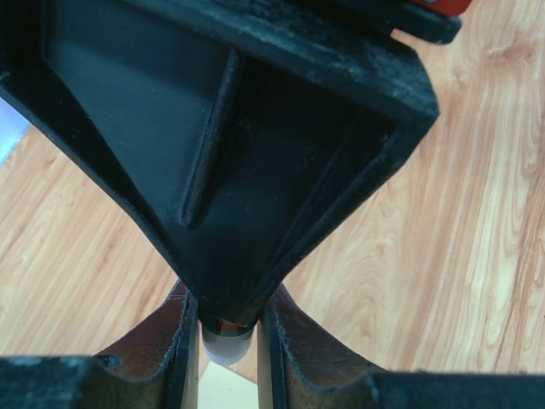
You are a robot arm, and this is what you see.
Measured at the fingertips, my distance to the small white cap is 3 cm.
